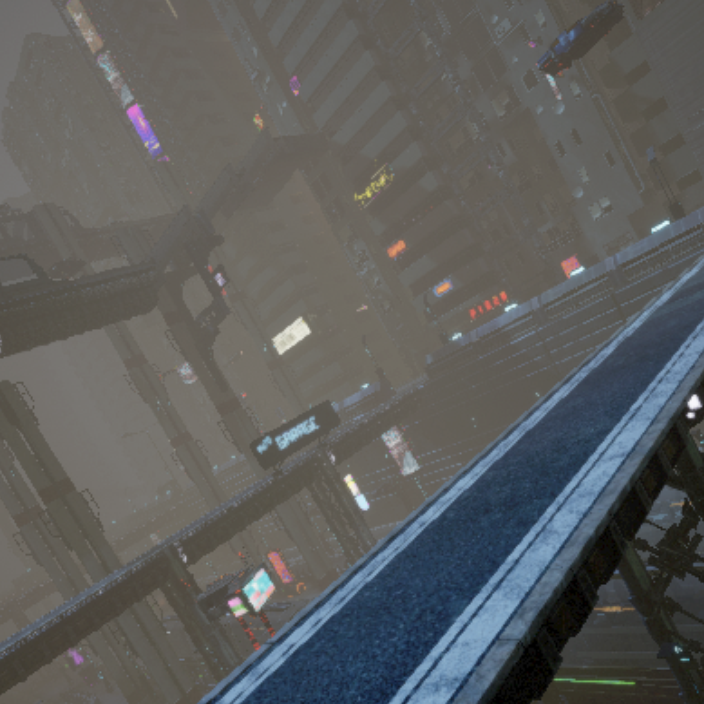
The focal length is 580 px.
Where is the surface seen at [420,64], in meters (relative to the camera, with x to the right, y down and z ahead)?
(6.40, -25.62, 56.98)

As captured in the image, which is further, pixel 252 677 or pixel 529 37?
pixel 529 37

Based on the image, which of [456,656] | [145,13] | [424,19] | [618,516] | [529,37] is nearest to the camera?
[456,656]

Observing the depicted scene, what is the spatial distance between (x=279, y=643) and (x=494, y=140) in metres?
53.2

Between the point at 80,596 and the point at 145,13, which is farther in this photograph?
the point at 145,13

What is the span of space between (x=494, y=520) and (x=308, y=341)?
70807mm

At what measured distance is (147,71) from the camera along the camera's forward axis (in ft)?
264

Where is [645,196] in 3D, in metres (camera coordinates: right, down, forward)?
(23.93, -12.28, 48.84)

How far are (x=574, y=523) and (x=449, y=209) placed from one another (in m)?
51.3

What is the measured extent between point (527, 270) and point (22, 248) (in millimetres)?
48474

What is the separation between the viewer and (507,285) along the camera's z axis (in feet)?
181

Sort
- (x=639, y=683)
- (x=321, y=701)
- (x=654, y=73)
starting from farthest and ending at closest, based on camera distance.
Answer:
(x=654, y=73) > (x=639, y=683) > (x=321, y=701)

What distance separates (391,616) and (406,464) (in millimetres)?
49702

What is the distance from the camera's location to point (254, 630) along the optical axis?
36695mm

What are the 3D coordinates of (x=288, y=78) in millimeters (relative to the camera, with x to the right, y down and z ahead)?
(-6648, -28655, 67334)

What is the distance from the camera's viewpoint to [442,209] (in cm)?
5633

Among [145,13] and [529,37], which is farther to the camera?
[145,13]

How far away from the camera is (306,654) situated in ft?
24.5

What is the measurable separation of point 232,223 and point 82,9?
1326 inches

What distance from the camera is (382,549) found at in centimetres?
1039

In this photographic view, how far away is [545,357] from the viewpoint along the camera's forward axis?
43.3 metres

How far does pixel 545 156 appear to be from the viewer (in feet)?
185

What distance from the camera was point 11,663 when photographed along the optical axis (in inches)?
1071
